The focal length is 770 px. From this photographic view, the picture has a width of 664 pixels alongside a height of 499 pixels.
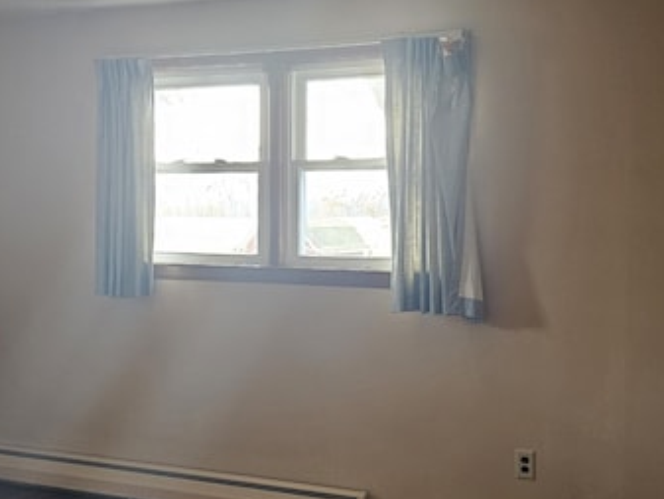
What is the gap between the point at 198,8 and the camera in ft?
11.3

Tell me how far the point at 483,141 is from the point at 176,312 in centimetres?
158

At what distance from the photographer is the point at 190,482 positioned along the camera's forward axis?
3491 mm

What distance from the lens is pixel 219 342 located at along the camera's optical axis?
3.47 meters

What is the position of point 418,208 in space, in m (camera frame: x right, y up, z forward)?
(0.34, 0.16, 3.04)

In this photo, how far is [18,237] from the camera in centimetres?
381

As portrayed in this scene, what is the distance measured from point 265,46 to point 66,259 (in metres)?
1.42

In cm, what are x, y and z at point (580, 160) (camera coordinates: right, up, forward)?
(93, 33, 290)

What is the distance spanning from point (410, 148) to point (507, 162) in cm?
38

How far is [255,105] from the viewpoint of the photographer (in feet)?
11.3

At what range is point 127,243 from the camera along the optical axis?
138 inches

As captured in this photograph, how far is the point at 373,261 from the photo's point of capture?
3.24 metres

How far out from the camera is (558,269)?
2.95m

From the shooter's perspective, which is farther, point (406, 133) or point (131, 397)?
point (131, 397)

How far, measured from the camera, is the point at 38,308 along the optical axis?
3.79 metres

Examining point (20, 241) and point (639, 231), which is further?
point (20, 241)

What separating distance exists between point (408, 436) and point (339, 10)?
1792mm

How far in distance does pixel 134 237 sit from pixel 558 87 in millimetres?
1931

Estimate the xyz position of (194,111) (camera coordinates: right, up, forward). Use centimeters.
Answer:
(-64, 64, 355)

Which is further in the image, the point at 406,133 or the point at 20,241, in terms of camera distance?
the point at 20,241

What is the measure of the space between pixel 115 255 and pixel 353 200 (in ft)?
3.73
